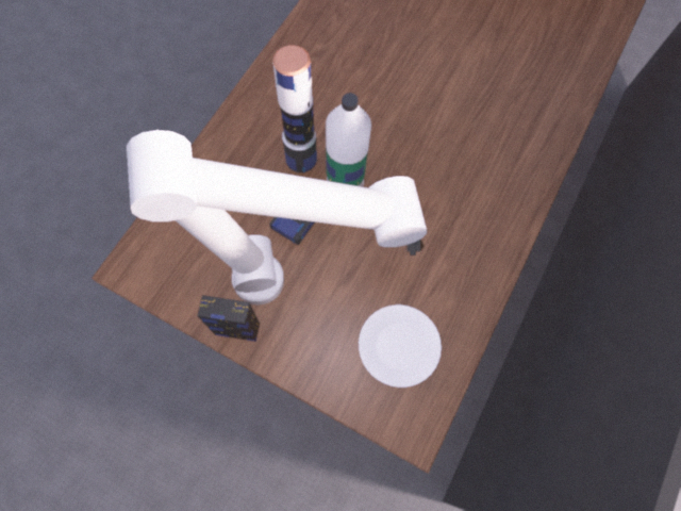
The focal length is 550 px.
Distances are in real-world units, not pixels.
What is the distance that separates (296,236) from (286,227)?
0.031 m

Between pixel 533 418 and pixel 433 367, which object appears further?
pixel 533 418

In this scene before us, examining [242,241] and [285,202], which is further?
[242,241]

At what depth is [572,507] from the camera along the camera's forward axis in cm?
83.7

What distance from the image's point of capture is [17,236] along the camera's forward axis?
1930 mm

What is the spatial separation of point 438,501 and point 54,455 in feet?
3.855

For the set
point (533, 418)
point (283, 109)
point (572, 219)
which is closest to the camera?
point (283, 109)

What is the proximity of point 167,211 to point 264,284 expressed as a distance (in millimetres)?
388

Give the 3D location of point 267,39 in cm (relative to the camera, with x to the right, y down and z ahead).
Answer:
(-29.6, -87.4, 224.5)

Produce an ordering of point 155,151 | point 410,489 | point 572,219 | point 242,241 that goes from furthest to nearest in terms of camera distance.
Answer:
point 572,219 → point 410,489 → point 242,241 → point 155,151

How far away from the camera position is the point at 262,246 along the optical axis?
3.544 feet

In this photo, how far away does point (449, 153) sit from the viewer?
1324mm

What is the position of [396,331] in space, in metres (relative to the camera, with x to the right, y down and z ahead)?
(0.118, 0.161, 1.168)

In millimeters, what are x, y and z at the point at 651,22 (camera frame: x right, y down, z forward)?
(1303, -973, 2316)

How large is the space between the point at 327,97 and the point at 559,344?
82.3cm

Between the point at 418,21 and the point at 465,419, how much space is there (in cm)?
118.7

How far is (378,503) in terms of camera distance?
5.445ft

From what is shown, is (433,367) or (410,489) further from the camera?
(410,489)

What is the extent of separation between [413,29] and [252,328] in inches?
35.34

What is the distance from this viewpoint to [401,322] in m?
1.174

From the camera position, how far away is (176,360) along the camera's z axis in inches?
70.61

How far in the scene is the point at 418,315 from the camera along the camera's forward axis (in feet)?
3.837

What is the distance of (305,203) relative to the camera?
2.644ft
